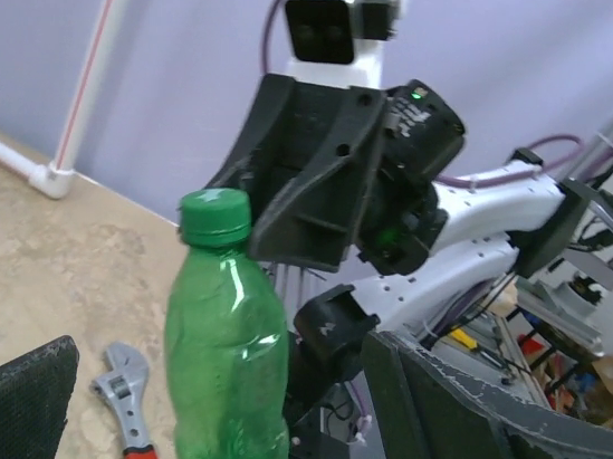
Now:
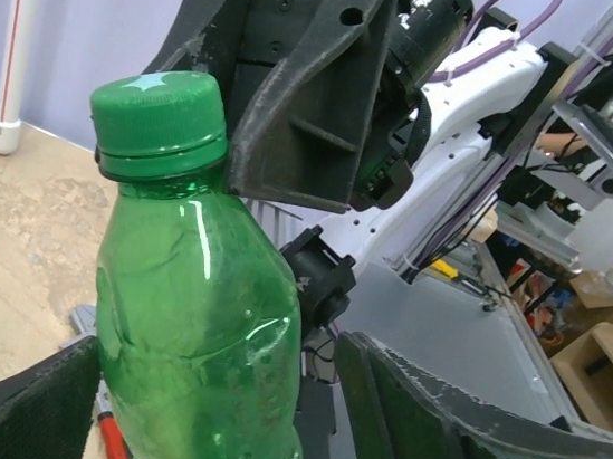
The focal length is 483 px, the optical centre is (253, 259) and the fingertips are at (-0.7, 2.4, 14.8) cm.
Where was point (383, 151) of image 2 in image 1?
[396, 226]
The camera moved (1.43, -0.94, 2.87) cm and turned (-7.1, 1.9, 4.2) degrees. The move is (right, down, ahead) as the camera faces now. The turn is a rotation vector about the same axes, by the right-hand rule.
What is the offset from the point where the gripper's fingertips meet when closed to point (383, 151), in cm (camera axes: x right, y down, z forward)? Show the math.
Same point in image 1: (396, 226)
Lens distortion: small
Corrected for the turn = (396, 226) rotated by (7.1, -1.9, -4.2) degrees = (376, 156)
Shift in x = 376 - 383 = -7 px, too small to triangulate
Depth ≈ 30.6 cm
Right of the camera = (x - centre x) * depth / focal length = (383 - 253) * 30.6 / 483 = 8.2 cm
Down from the camera = (y - centre y) * depth / focal length = (151 - 259) * 30.6 / 483 = -6.8 cm
Offset = (right, down, depth) - fingertips = (8.2, -6.8, 30.6) - (-0.7, 2.4, 14.8) = (8.9, -9.2, 15.8) cm
If I closed now, would that point be between the fingertips? no
